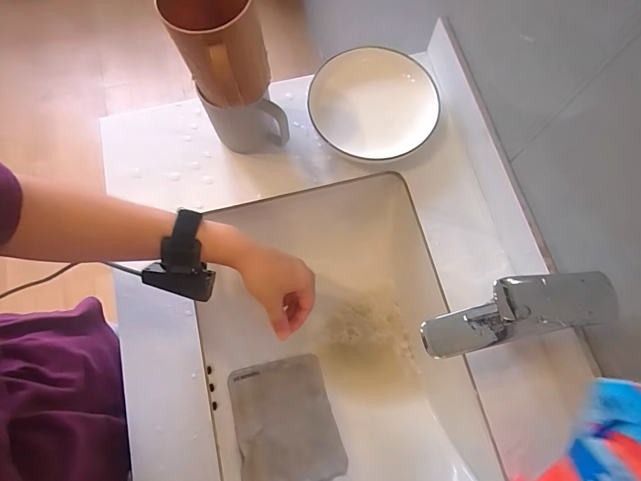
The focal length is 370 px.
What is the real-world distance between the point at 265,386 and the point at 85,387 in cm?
21.9

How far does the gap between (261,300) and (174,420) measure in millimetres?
173

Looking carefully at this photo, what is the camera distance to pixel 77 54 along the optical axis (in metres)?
1.477

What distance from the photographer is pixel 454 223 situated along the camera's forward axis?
49.4cm

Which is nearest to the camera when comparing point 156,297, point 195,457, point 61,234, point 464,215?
point 61,234

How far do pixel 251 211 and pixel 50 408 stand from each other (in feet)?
0.985

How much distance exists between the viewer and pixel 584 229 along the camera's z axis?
24.00 inches

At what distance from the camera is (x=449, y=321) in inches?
13.07

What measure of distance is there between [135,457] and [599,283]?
49.1cm

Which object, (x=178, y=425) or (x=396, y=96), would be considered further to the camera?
(x=396, y=96)

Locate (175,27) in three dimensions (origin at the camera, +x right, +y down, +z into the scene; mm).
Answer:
(-121, -177, 311)

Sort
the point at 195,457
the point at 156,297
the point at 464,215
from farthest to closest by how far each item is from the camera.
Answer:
the point at 464,215
the point at 156,297
the point at 195,457

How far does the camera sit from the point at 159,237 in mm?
343

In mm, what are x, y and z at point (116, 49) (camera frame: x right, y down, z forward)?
(-822, -768, 1505)

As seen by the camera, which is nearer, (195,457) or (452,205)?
(195,457)

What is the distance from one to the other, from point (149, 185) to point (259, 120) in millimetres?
176

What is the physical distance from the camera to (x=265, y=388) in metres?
0.518

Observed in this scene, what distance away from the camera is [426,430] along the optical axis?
0.521 meters

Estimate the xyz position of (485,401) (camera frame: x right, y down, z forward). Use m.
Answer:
(0.189, 0.185, 0.429)

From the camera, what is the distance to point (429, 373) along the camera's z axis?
55.6 cm

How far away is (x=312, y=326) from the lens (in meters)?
0.573

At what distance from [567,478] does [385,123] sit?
1.422ft
